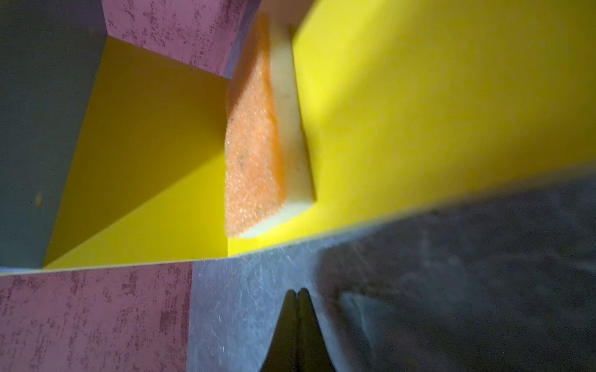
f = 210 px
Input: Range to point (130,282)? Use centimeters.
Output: 43.2 cm
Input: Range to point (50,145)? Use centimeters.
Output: 13.5 cm
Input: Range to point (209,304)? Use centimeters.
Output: 29.0 cm
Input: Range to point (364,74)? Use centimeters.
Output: 7.6 cm
